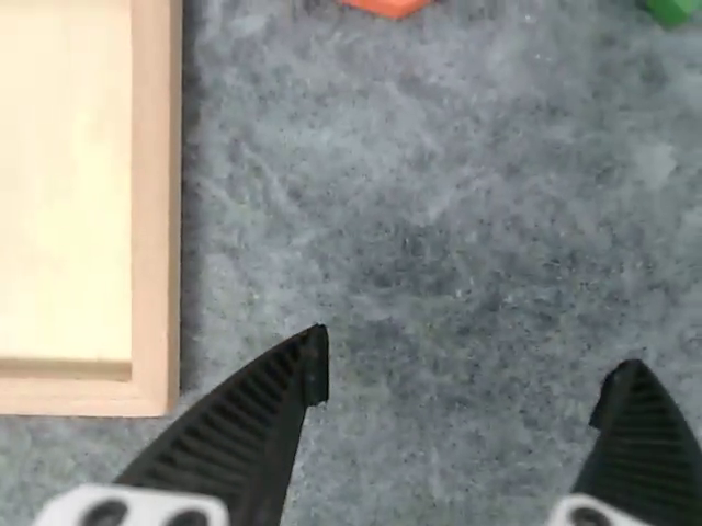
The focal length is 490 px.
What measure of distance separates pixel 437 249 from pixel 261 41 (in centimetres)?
7.5

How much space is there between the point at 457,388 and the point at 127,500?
0.093 metres

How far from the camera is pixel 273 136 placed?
0.137m

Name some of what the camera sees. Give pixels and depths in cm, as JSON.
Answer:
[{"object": "tray", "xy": [159, 197], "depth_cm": 13.5}]

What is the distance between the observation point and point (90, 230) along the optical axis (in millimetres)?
137

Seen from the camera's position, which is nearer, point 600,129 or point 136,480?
point 136,480

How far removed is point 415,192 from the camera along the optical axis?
0.454ft

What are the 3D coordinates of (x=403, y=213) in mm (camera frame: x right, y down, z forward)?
(12, -14, 139)

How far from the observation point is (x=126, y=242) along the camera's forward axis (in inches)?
5.42

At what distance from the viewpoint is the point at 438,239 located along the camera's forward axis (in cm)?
13.9

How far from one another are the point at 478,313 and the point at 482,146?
1.86 inches

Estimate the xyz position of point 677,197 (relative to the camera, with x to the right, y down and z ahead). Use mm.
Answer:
(90, -19, 141)

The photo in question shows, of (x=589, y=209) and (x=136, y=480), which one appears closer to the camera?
(x=136, y=480)

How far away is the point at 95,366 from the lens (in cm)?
13.9

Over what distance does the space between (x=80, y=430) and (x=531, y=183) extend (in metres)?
0.145

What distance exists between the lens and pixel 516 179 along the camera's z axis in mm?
139

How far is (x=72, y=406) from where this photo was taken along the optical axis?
0.450ft
